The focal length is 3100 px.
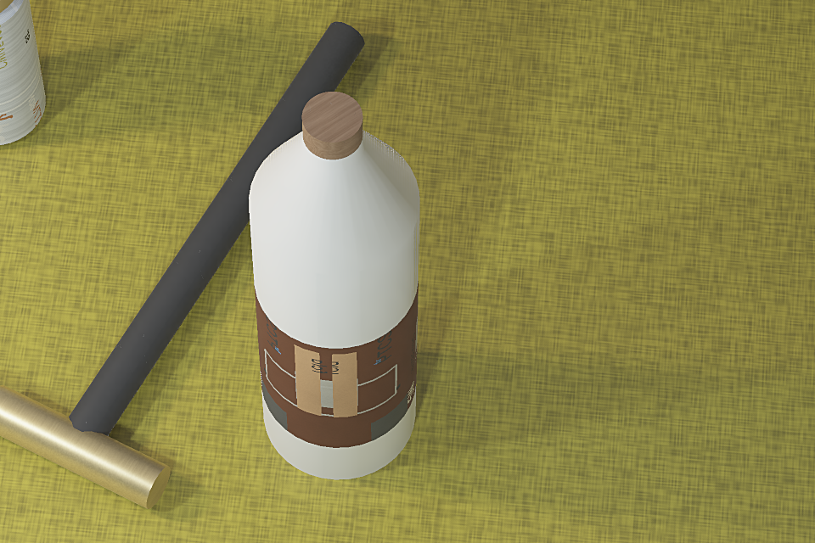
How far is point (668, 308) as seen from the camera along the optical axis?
6.006ft

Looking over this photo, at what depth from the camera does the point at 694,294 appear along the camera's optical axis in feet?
6.022

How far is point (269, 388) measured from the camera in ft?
5.650

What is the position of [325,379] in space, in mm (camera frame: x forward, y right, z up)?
(1669, -44, -58)

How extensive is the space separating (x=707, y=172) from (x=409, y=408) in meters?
0.259

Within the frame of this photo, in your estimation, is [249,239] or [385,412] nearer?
[385,412]

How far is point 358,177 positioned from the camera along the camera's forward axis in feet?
5.074

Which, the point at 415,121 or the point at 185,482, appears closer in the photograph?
the point at 185,482

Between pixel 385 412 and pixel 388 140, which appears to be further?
pixel 388 140

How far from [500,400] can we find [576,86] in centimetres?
22.5

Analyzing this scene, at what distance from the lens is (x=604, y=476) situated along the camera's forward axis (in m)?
1.774

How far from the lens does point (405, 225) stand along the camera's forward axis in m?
1.579

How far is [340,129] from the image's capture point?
4.994 ft

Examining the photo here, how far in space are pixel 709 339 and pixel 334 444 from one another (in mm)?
241

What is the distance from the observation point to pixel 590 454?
1781 millimetres

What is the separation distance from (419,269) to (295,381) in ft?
0.605

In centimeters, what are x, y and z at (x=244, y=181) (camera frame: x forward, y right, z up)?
(184.3, -9.7, 5.4)
